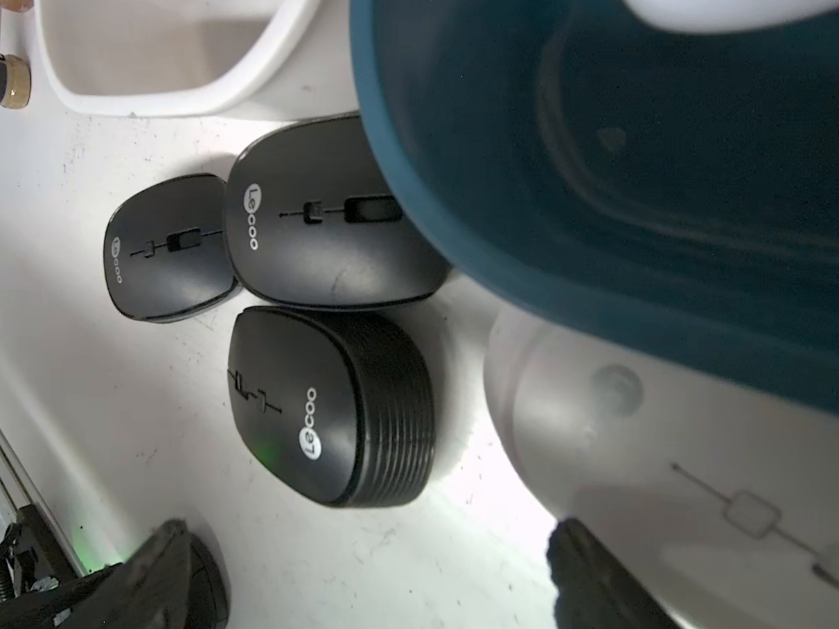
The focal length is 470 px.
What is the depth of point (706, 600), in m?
0.09
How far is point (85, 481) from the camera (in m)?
0.33
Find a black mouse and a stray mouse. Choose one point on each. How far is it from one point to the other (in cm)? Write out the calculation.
Black mouse: at (326, 246), depth ≈ 14.2 cm
Stray mouse: at (330, 394), depth ≈ 13.9 cm
Gap in the image plane ≈ 4.1 cm
Depth gap = 14.2 − 13.9 = 0.3 cm
Distance = √(gap in the image plane² + depth gap²) = √(4.1² + 0.3²) = 4.1 cm
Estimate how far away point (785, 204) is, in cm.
9.4
